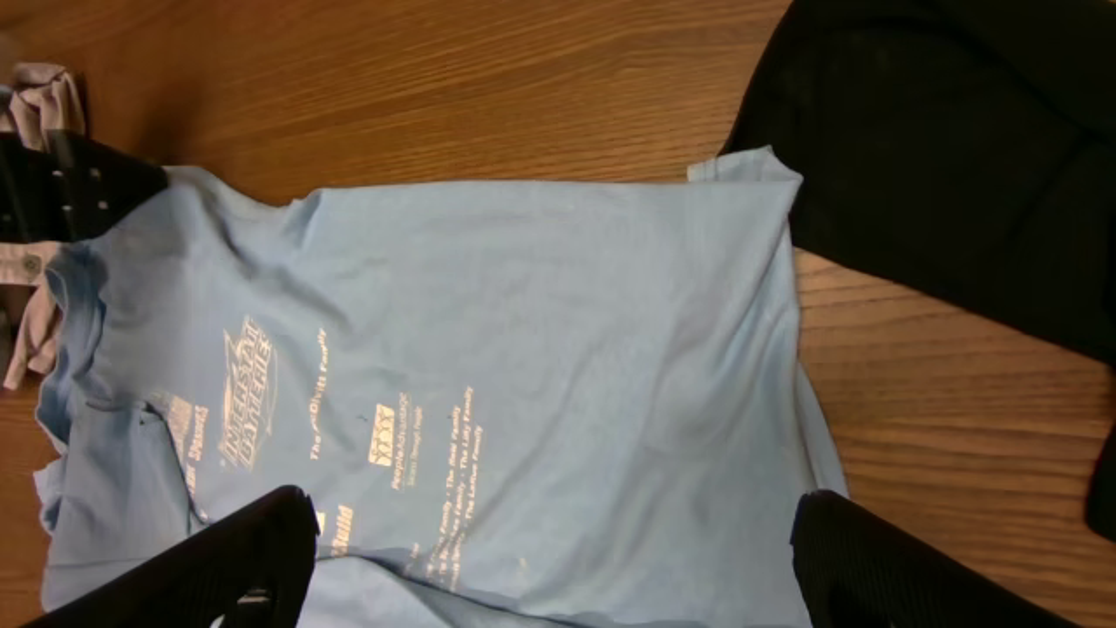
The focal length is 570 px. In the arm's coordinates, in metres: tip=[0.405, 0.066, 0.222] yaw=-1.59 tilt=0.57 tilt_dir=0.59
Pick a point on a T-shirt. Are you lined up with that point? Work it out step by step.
T-shirt: at (485, 356)
Going straight down, the gripper lands at: (698, 389)
Error right in the picture: about -0.132 m
Error up in the picture: about 0.014 m
Picture right, in the arm's axes = (cos(yaw), sin(yaw)) = (cos(-1.59), sin(-1.59)) = (-0.019, -1.000)
Picture up, in the arm's axes = (-sin(yaw), cos(yaw)) = (1.000, -0.019)
Move = error right * picture right + error up * picture up = -0.132 * (-0.019, -1.000) + 0.014 * (1.000, -0.019) = (0.017, 0.132) m
Target = tip + move = (0.405, 0.066) + (0.017, 0.132) = (0.422, 0.198) m
Length of the move = sqrt(0.017^2 + 0.132^2) = 0.133 m
Lined up (within 0.02 m)? 0.133 >= 0.02, so no
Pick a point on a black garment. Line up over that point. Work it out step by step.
Black garment: at (932, 103)
Going straight down, the gripper lands at: (698, 389)
Error right in the picture: about 0.107 m
Error up in the picture: about 0.138 m
Picture right, in the arm's axes = (cos(yaw), sin(yaw)) = (cos(-1.59), sin(-1.59)) = (-0.019, -1.000)
Picture up, in the arm's axes = (-sin(yaw), cos(yaw)) = (1.000, -0.019)
Move = error right * picture right + error up * picture up = 0.107 * (-0.019, -1.000) + 0.138 * (1.000, -0.019) = (0.136, -0.110) m
Target = tip + move = (0.405, 0.066) + (0.136, -0.110) = (0.541, -0.044) m
Length of the move = sqrt(0.136^2 + (-0.110)^2) = 0.175 m
Already lined up (within 0.02 m)? 0.175 >= 0.02, so no
